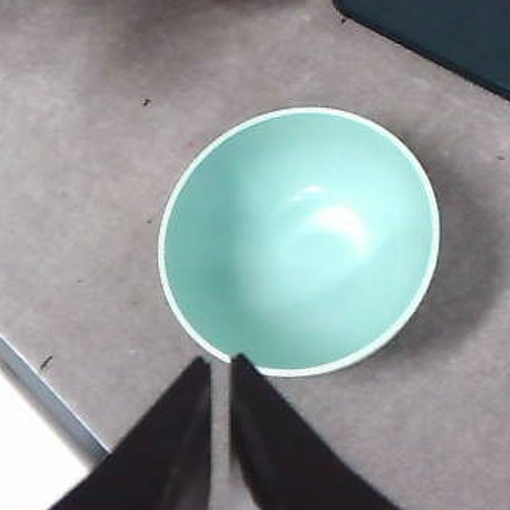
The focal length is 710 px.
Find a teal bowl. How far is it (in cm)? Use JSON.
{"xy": [301, 230], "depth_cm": 35.5}
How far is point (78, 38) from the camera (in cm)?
45.9
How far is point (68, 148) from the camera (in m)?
0.427
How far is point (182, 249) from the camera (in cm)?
32.7
